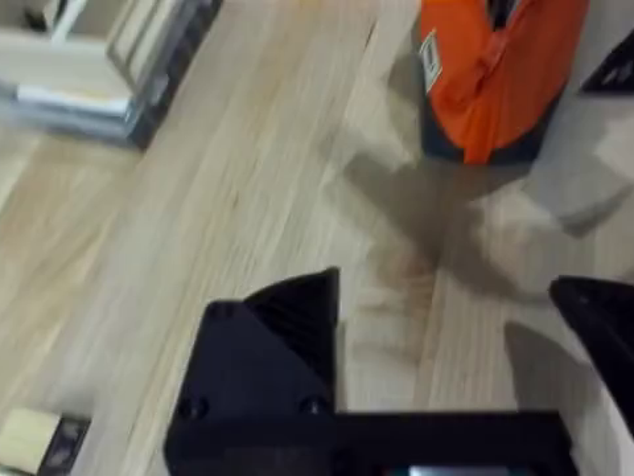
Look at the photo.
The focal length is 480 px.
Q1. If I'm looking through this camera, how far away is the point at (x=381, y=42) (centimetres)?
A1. The z-distance from the camera to the point at (x=381, y=42) is 38.0 cm.

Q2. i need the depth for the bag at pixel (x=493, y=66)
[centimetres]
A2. The distance between the lens and the bag at pixel (x=493, y=66) is 25.2 cm.

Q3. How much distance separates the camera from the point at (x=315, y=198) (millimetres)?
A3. The camera is separated from the point at (x=315, y=198) by 332 mm.

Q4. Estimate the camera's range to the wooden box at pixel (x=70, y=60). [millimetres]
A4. Relative to the camera, the wooden box at pixel (x=70, y=60) sits at a depth of 315 mm.

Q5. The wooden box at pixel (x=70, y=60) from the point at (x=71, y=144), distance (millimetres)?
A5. Between the wooden box at pixel (x=70, y=60) and the point at (x=71, y=144), the distance is 85 mm.

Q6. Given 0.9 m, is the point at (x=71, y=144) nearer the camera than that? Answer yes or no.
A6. yes

